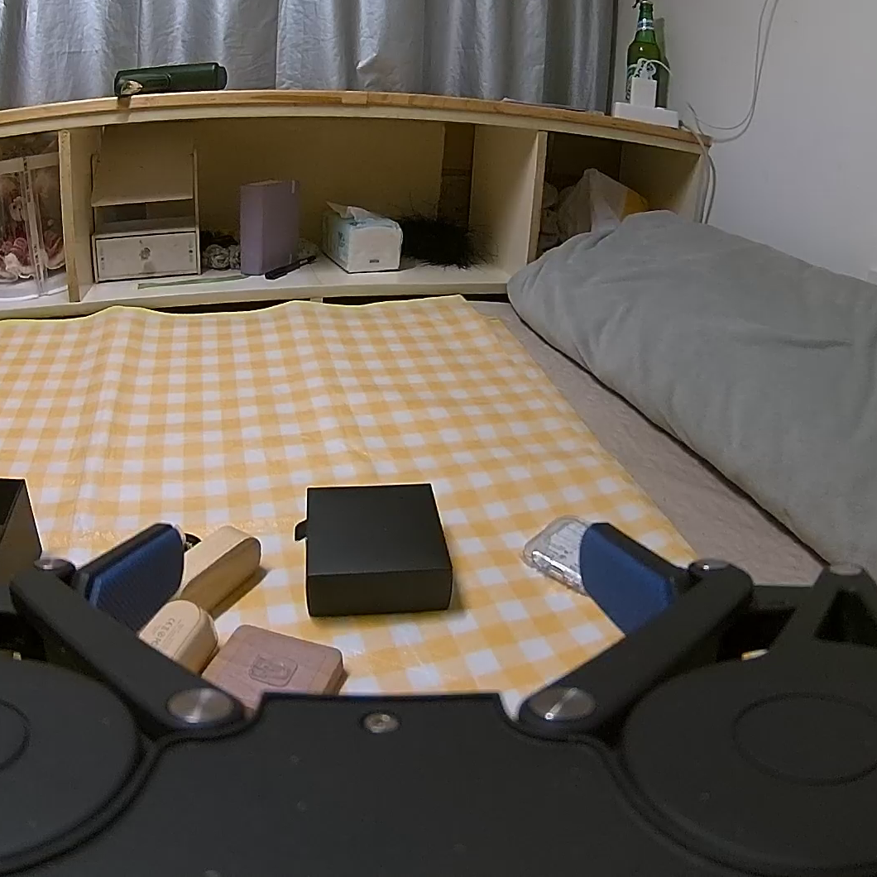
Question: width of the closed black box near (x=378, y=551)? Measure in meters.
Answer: 0.10 meters.

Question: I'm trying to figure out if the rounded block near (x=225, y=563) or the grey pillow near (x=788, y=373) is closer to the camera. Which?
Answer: The rounded block.

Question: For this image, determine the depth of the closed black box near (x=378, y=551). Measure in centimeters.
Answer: 42 centimeters.

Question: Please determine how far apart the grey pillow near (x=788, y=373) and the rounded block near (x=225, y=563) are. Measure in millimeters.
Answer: 568 millimeters.

